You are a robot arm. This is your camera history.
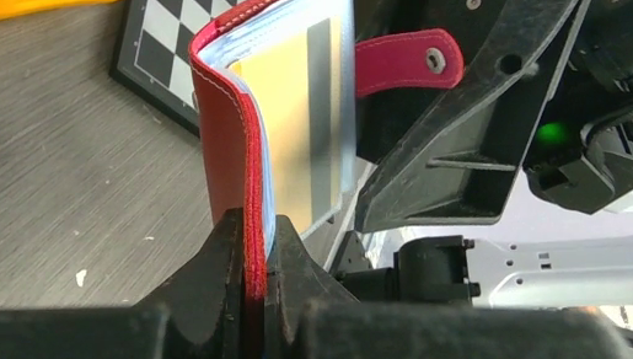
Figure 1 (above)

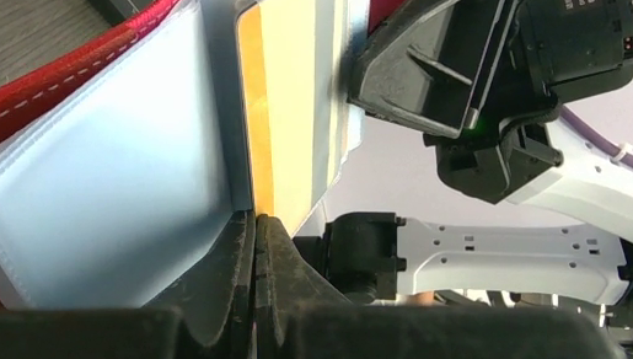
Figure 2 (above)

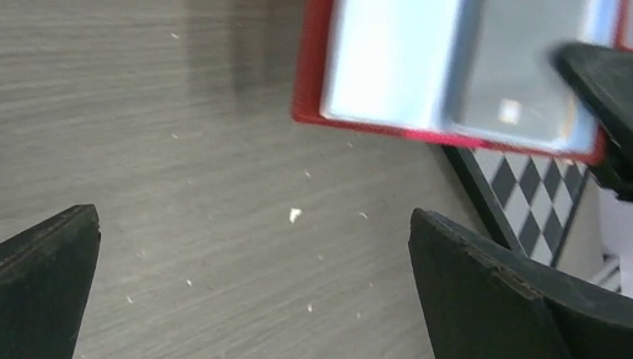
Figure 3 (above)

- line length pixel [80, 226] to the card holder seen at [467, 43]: 0.203 m
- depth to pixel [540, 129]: 0.268 m
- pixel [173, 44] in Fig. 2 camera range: 0.104 m
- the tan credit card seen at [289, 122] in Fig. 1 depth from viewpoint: 0.181 m
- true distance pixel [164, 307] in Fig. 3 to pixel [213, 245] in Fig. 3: 0.043 m
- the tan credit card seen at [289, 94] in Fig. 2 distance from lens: 0.141 m
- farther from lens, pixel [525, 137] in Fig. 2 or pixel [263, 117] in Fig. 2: pixel [525, 137] in Fig. 2
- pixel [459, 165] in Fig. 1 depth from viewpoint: 0.202 m
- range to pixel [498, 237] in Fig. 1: 0.852 m
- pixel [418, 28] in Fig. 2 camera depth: 0.188 m
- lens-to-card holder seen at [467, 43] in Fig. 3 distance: 0.263 m
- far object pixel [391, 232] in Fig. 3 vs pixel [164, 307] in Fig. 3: pixel [391, 232] in Fig. 3
